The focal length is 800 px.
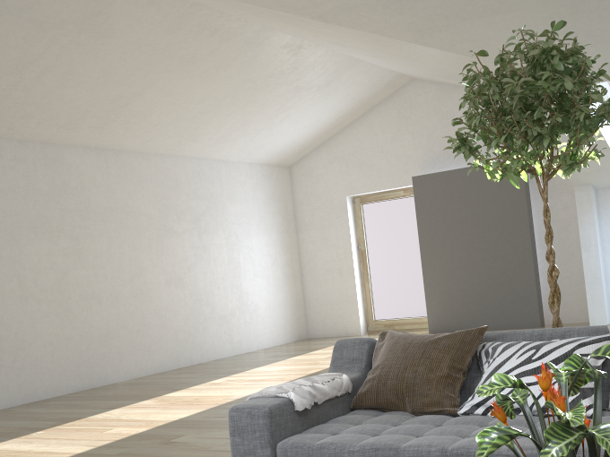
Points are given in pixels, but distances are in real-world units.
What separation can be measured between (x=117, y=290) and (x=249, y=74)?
299 cm

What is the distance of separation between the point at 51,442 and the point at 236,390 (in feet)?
6.80

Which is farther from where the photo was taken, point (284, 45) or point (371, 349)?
point (284, 45)

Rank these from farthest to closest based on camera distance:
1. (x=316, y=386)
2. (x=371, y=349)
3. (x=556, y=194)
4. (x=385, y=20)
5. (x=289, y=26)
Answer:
(x=556, y=194) → (x=289, y=26) → (x=385, y=20) → (x=371, y=349) → (x=316, y=386)

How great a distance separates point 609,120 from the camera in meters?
3.56

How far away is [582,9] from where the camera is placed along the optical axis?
21.0 feet

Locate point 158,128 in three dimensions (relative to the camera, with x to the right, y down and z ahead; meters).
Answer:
(-1.76, -1.20, 9.71)

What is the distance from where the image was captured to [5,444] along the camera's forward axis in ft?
19.5

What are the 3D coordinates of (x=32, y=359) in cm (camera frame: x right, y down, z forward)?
(-285, 138, 838)

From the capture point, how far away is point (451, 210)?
36.0 ft

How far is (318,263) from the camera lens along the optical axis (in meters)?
12.6

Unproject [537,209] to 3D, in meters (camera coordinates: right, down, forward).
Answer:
(3.13, -0.26, 10.63)

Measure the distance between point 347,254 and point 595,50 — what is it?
6.02 m

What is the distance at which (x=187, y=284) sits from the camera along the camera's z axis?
1049 centimetres

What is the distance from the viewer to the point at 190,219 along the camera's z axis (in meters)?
10.7

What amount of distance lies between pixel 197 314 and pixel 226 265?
0.93m

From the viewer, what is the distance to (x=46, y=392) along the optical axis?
8468 millimetres

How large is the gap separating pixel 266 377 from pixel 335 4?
377cm

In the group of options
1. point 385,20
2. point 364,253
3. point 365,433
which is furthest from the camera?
point 364,253

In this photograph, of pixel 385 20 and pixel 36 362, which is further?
pixel 36 362

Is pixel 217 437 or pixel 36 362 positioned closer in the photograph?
pixel 217 437

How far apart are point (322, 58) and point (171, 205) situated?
2714 millimetres

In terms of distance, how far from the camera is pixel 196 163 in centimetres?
1095
